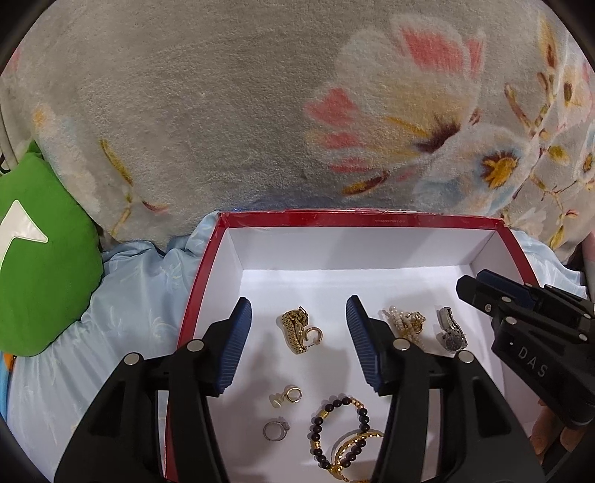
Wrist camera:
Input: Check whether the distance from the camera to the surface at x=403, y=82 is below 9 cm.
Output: No.
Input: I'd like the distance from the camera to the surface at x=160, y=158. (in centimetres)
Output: 20 cm.
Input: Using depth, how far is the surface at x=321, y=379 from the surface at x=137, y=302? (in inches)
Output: 9 in.
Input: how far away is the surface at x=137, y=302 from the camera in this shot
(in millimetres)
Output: 223 mm.
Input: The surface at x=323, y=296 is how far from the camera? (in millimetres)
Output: 242 mm.
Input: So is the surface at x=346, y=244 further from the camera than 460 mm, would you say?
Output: No.
